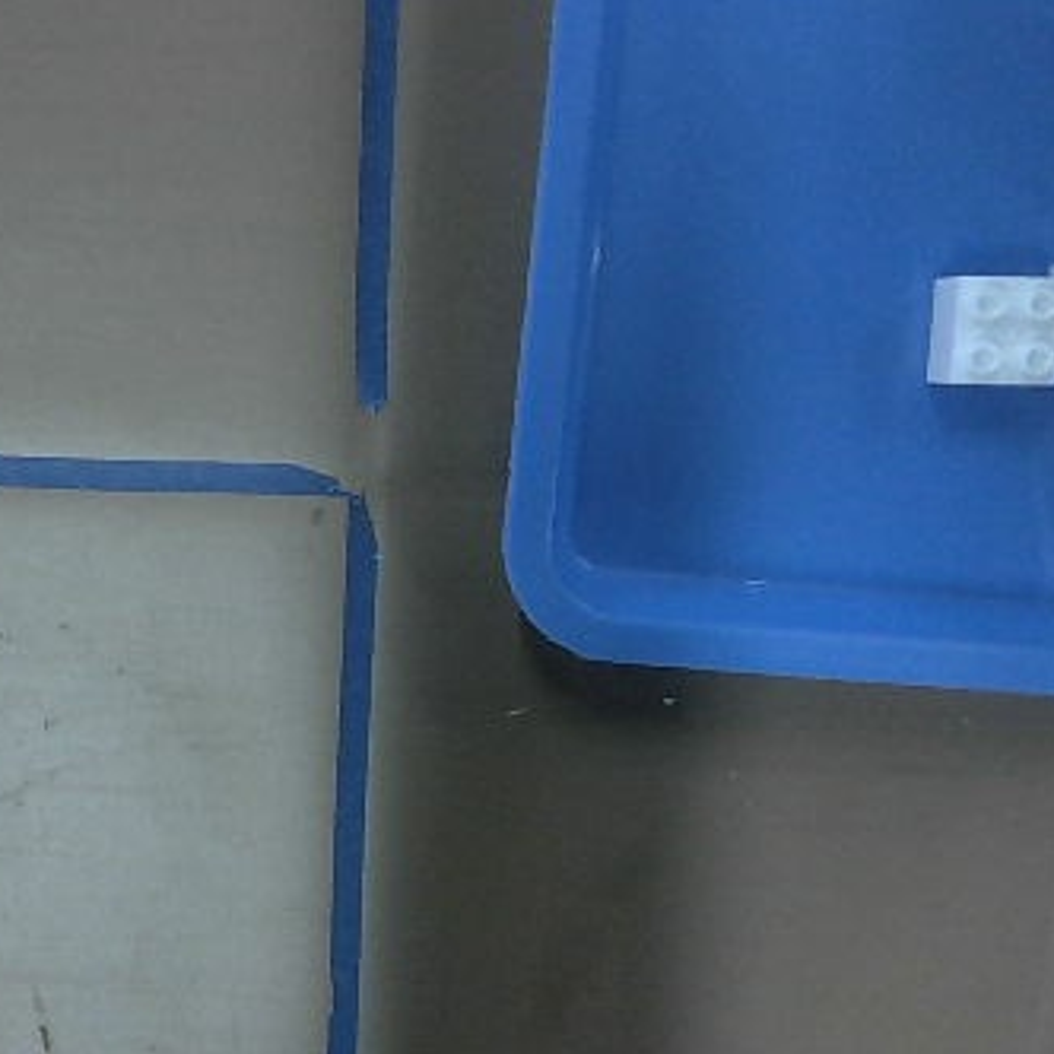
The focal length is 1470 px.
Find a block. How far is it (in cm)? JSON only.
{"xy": [995, 331], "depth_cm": 43.9}
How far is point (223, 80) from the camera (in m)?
0.451
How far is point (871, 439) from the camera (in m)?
0.465
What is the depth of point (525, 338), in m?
0.426
